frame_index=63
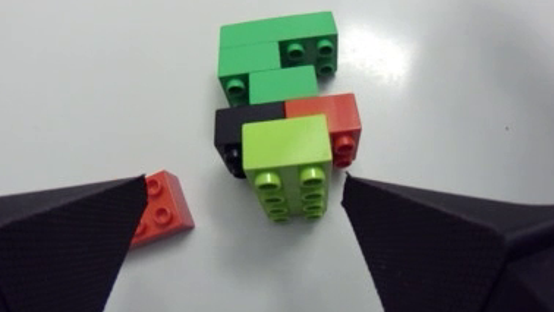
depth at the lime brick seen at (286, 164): 116 millimeters.
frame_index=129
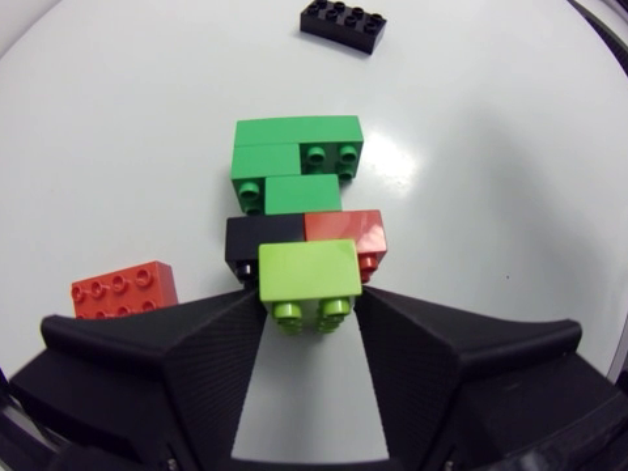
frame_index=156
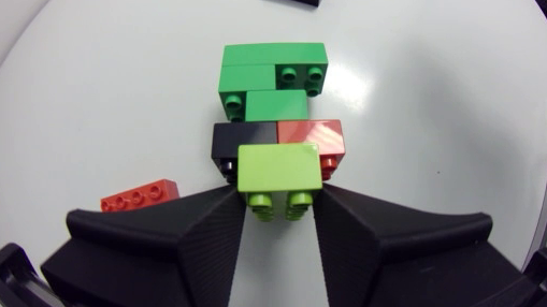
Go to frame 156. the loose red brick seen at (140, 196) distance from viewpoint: 148 millimeters.
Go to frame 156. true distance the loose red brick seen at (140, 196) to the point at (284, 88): 122 millimeters.
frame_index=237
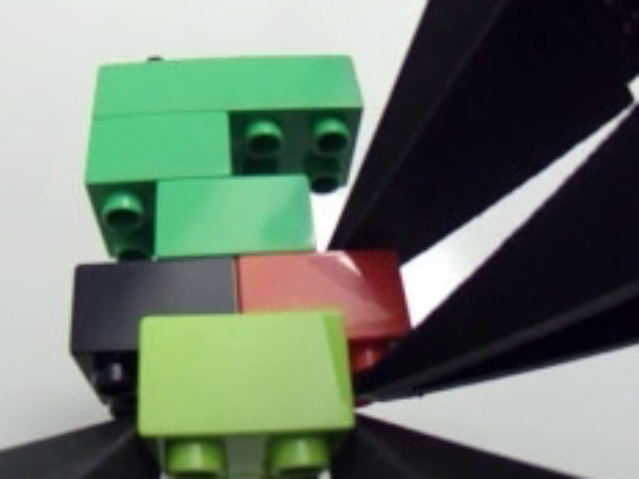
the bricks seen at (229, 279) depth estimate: 115 millimeters.
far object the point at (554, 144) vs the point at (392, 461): The point at (554, 144).
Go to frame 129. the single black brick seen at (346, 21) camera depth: 178 millimeters.
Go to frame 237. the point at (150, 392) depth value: 87 millimeters.
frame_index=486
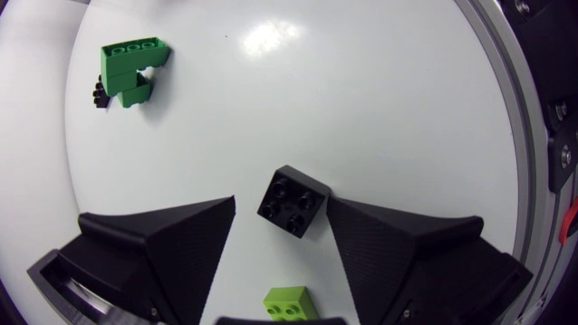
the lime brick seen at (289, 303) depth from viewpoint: 128 millimeters.
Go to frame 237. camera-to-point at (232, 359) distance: 91 millimeters.
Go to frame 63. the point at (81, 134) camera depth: 201 millimeters.
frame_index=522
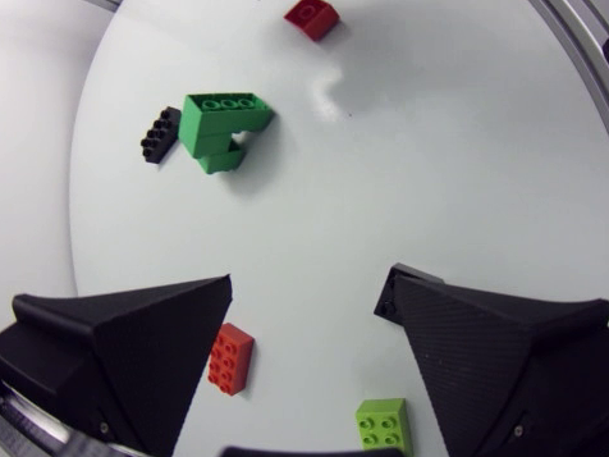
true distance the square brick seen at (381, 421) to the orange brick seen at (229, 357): 135 millimeters.
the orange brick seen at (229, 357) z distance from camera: 227 millimeters.
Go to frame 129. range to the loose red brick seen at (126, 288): 129 millimeters.
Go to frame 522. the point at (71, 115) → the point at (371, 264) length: 890 millimeters.
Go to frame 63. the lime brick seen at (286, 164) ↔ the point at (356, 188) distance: 26 millimeters.
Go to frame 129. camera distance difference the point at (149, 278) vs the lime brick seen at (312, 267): 38 millimeters.
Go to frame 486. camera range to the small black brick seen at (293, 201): 114 millimeters.
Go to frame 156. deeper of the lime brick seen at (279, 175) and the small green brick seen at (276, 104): The small green brick.
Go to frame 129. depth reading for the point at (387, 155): 175 millimeters.
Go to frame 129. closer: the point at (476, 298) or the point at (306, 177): The point at (306, 177).
